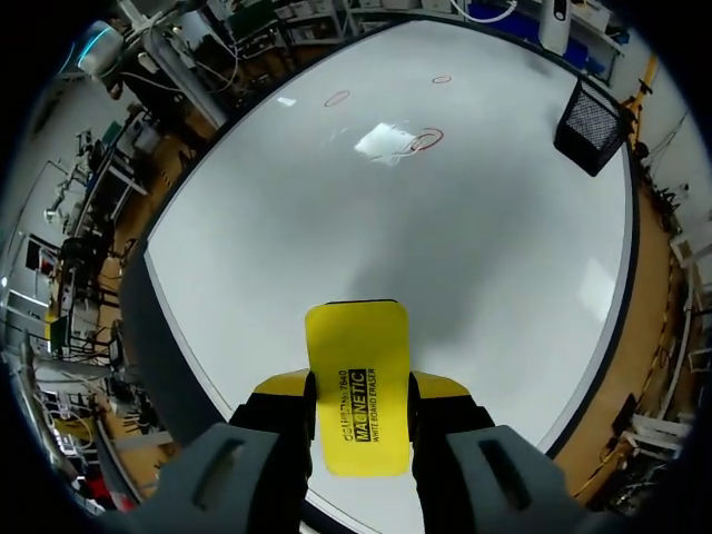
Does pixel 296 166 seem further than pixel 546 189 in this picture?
Yes

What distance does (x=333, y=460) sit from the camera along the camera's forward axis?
90 millimetres

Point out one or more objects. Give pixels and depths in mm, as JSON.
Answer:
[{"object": "eraser", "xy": [356, 377], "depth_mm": 95}]

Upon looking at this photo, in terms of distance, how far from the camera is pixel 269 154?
0.254m

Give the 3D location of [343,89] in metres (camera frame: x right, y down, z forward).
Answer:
(-0.028, -0.271, 0.270)

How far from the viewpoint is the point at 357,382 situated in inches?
3.75

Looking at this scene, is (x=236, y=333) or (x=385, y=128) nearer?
(x=236, y=333)

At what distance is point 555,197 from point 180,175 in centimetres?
55.8

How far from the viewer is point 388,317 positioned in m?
0.099

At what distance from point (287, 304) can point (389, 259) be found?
94 millimetres

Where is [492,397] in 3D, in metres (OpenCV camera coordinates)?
(0.100, 0.096, 0.141)

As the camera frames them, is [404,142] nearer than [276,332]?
No

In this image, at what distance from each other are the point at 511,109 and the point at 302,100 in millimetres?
303

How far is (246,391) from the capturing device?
7.09 inches

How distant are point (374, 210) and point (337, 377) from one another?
0.482 ft

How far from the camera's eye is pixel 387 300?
10.1 centimetres

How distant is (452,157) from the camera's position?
7.93 inches

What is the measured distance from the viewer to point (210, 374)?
0.628 feet
